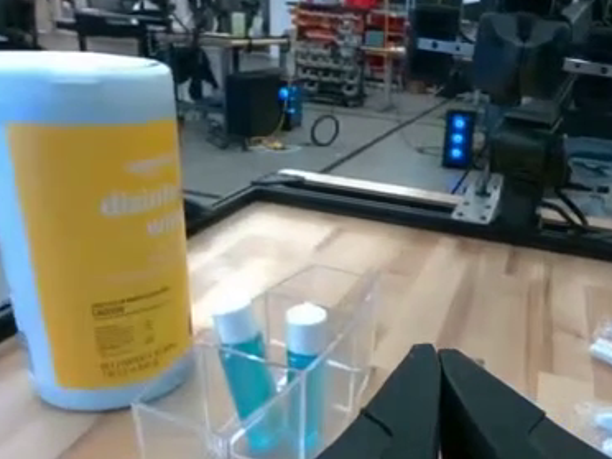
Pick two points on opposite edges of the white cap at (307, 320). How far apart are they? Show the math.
Physical size ≈ 3.1 cm
Edges: (307, 303), (307, 354)
Size in pixels = 354 − 303 = 51 px
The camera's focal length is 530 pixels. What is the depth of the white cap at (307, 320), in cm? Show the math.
Depth = focal length × physical size ÷ size in pixels = 530 × 3.1 ÷ 51 = 32.2 cm
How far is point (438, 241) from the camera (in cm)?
68.7
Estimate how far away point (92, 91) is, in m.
0.284
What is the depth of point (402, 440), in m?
0.067
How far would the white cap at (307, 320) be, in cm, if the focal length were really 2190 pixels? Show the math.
Depth = focal length × physical size ÷ size in pixels = 2190 × 3.1 ÷ 51 = 133.1 cm
